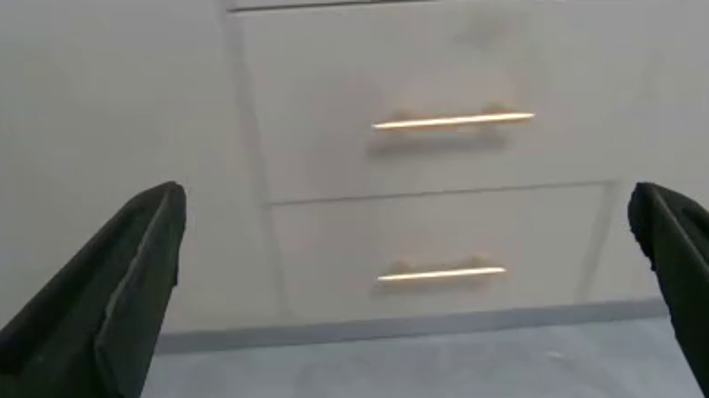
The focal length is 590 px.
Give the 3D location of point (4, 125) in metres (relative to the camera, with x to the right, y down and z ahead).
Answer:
(-0.346, -0.072, 0.589)

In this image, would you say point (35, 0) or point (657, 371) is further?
point (657, 371)

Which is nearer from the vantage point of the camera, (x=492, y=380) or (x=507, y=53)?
(x=507, y=53)

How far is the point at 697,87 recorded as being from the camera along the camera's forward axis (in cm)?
60.6

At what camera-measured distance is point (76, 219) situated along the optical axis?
668 millimetres

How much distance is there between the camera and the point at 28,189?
2.095 feet

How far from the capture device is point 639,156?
654mm

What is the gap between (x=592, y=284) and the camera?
78.7cm

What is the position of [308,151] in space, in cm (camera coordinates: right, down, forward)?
(-4.7, -5.0, 62.2)

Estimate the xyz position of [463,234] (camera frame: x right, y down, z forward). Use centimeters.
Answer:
(13.4, 4.3, 71.0)

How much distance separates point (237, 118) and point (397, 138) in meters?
0.16

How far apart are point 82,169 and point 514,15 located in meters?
0.46

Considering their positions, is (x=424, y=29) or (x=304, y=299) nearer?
(x=424, y=29)

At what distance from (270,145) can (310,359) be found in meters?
0.37

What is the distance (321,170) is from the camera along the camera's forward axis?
2.092ft

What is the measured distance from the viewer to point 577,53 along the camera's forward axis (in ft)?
1.87

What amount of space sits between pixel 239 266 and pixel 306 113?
231mm

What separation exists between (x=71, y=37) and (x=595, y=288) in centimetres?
69.5

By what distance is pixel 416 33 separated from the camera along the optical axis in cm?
54.8

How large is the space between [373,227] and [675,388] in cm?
50.9

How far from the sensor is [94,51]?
0.55 metres
